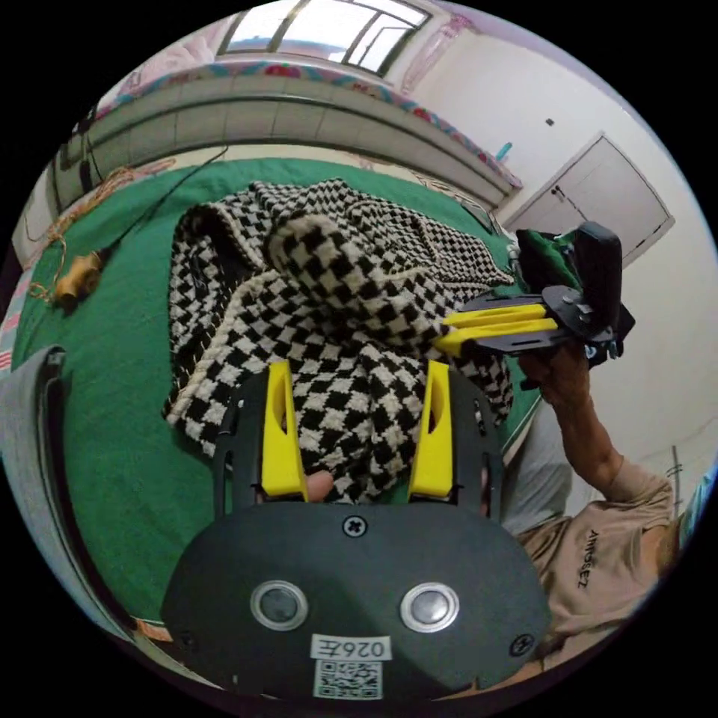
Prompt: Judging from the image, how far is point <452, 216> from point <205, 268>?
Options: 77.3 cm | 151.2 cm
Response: 77.3 cm

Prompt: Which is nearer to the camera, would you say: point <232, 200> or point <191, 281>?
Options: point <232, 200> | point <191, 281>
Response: point <191, 281>

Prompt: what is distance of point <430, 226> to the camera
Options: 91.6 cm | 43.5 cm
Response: 43.5 cm

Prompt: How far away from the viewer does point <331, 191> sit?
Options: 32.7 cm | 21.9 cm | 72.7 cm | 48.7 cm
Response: 32.7 cm

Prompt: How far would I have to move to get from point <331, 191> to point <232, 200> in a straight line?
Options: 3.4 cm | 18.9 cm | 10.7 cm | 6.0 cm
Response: 18.9 cm

